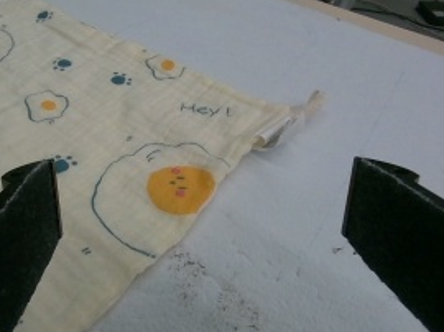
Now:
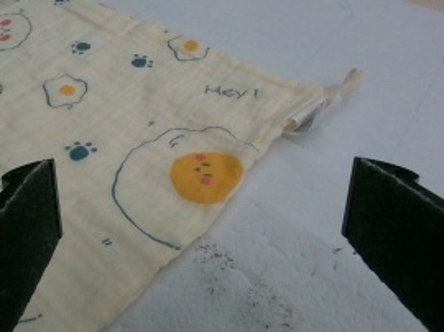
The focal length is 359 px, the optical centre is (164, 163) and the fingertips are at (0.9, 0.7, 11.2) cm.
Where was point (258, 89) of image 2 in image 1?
[229, 107]
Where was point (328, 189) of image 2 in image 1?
[292, 201]
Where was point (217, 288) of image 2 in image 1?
[190, 293]
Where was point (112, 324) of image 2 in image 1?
[91, 329]
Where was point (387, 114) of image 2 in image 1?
[346, 132]
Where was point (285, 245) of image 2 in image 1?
[253, 253]
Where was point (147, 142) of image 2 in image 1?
[125, 156]
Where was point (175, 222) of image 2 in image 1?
[151, 232]
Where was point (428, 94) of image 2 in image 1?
[383, 115]
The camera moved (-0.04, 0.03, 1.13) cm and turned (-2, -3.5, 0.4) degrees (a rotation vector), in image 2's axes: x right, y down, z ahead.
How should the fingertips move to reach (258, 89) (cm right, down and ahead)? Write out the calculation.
In image 1: (229, 107)
Lens distortion: small
With the camera's turn undone = (229, 107) rotated by (2, 3.5, -0.4) degrees = (252, 93)
Shift in x = 252 - 258 = -6 px, too small to triangulate
Estimated depth ≈ 22.5 cm
Right of the camera = (x - centre x) * depth / focal length = (258 - 164) * 22.5 / 359 = 5.9 cm
Down from the camera = (y - centre y) * depth / focal length = (89 - 163) * 22.5 / 359 = -4.6 cm
Offset = (right, down, depth) - fingertips = (5.9, -4.6, 22.5) - (0.9, 0.7, 11.2) = (5.0, -5.3, 11.3) cm
Would closing now pinch that exact spot? no
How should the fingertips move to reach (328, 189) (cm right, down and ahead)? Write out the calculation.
In image 1: (292, 201)
Lens distortion: small
With the camera's turn undone = (292, 201) rotated by (2, 3.5, -0.4) degrees = (317, 188)
Shift in x = 317 - 328 = -11 px
Pixels from centre = 317 - 164 = 153 px
Depth = (focal length * move right - pixels from centre * move ahead) / shift = (359 * (-0.04) - 153 * 1.13) / (-11) = (-14.36 - 172.89) / (-11) = -187.25 / (-11) = 17.0 cm
Right of the camera = (x - centre x) * depth / focal length = (328 - 164) * 17.0 / 359 = 7.8 cm
Down from the camera = (y - centre y) * depth / focal length = (189 - 163) * 17.0 / 359 = 1.2 cm
Offset = (right, down, depth) - fingertips = (7.8, 1.2, 17.0) - (0.9, 0.7, 11.2) = (6.9, 0.5, 5.8) cm
Would closing now pinch that exact spot? no
